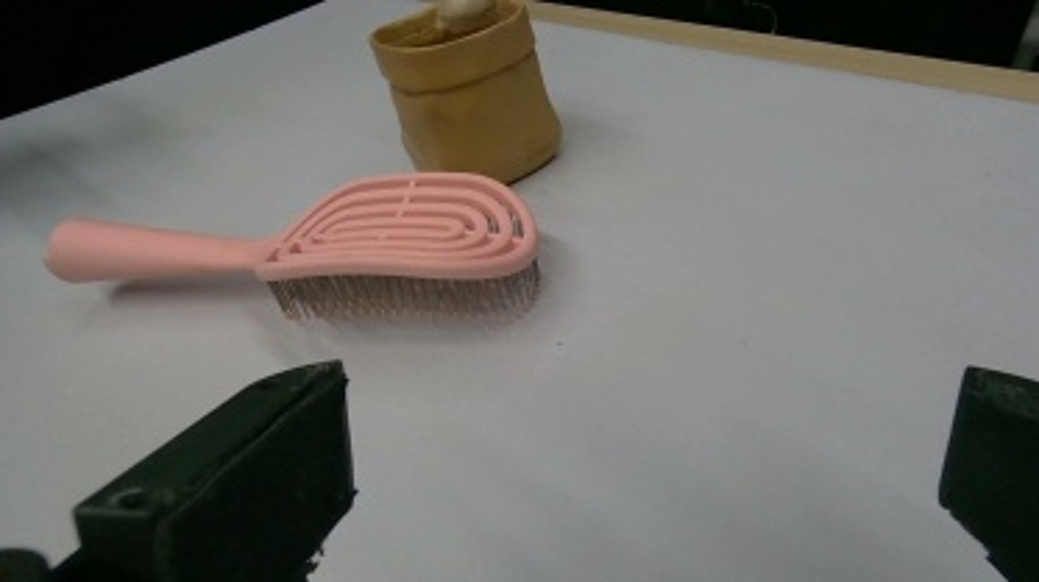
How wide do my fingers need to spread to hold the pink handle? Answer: 0.021 metres.
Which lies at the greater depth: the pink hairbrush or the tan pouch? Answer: The tan pouch.
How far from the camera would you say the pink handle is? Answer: 0.267 metres.
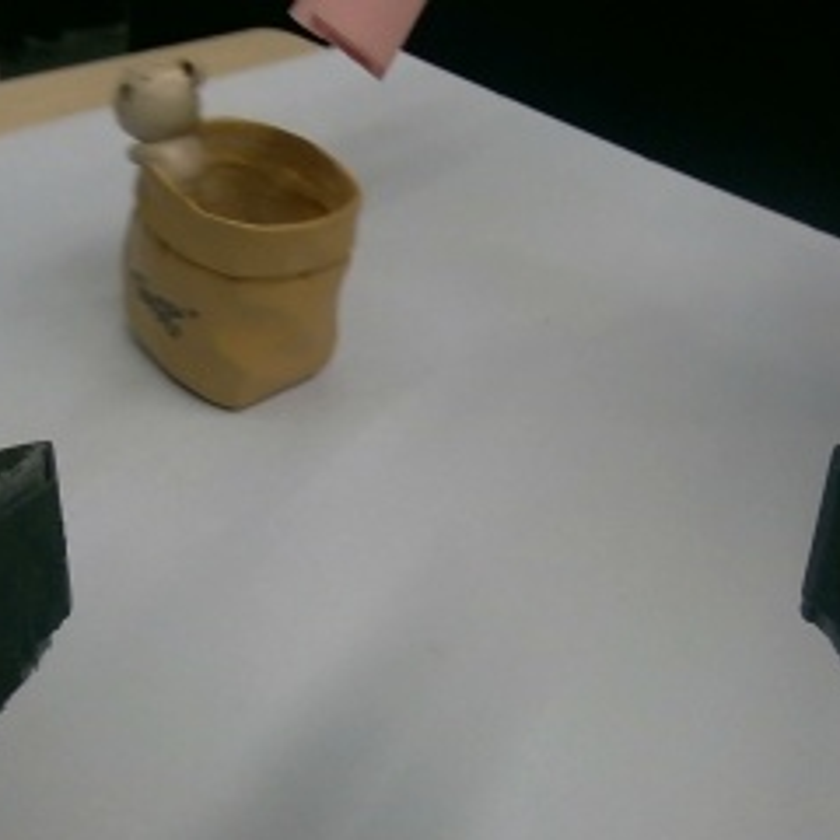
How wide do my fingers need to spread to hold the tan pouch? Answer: 0.074 metres.
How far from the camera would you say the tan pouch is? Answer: 0.229 metres.
